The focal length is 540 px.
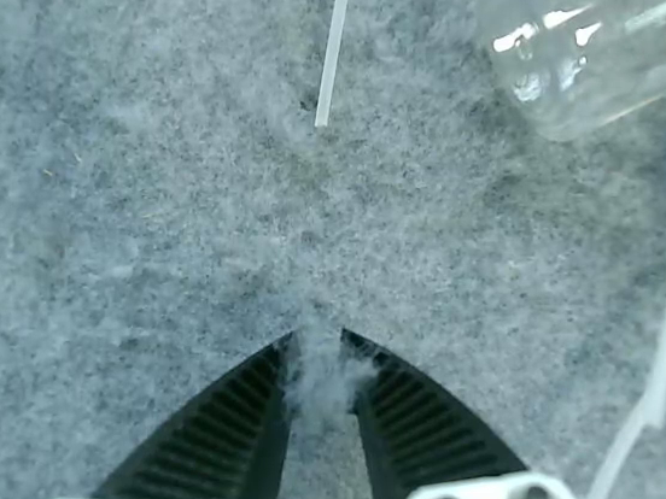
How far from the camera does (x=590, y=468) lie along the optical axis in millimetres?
121

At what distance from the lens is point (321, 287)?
13.4 cm

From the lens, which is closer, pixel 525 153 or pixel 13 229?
pixel 525 153

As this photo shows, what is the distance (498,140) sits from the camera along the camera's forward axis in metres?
0.129

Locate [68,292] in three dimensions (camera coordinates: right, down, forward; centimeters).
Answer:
(-7.0, 1.1, 14.5)

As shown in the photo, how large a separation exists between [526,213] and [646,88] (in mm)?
38

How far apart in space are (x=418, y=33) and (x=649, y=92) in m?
0.054

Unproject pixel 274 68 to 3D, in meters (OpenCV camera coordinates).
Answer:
(-0.015, -0.046, 0.139)

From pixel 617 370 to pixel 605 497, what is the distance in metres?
0.028

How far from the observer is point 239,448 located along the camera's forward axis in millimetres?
94

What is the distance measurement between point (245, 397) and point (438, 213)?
6.1 centimetres

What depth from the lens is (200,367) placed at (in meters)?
0.137

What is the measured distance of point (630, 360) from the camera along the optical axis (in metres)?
0.121

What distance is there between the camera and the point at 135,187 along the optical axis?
5.64 inches

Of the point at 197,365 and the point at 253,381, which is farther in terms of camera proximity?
the point at 197,365

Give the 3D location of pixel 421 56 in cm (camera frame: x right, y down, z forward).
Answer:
(2.1, -4.7, 13.3)

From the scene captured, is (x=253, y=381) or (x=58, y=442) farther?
(x=58, y=442)

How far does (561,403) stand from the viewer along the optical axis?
12.3 centimetres

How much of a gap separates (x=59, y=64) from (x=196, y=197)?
0.176 ft

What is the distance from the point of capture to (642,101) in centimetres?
12.4

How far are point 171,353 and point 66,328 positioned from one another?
3.0 cm
